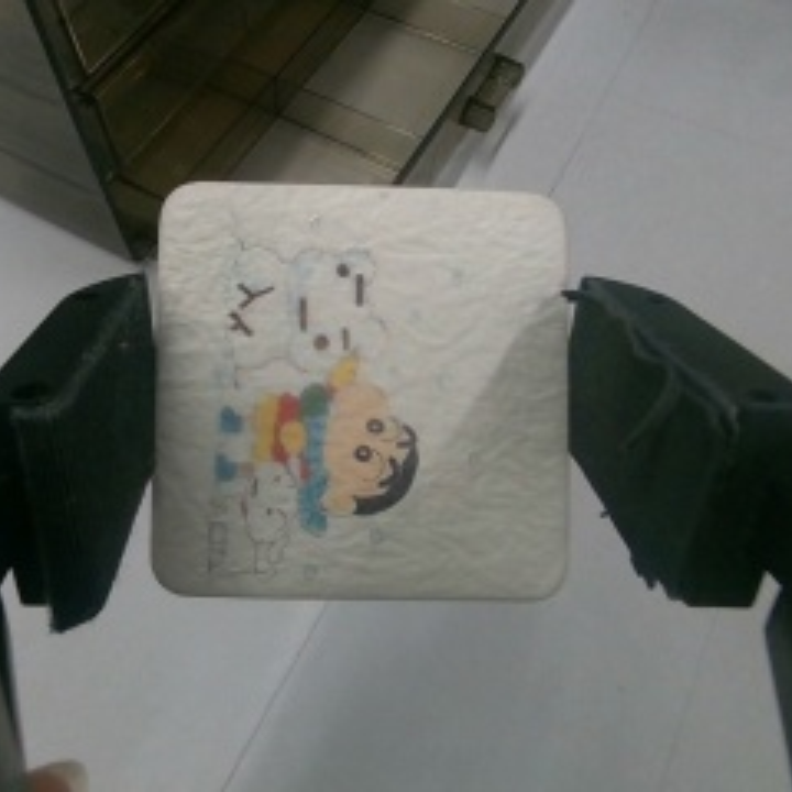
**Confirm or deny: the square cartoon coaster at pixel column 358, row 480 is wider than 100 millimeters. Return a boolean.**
False

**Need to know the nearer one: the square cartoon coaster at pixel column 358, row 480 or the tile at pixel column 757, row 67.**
The square cartoon coaster

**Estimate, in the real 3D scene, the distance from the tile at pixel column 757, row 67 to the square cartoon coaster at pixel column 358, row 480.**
28.7 centimeters

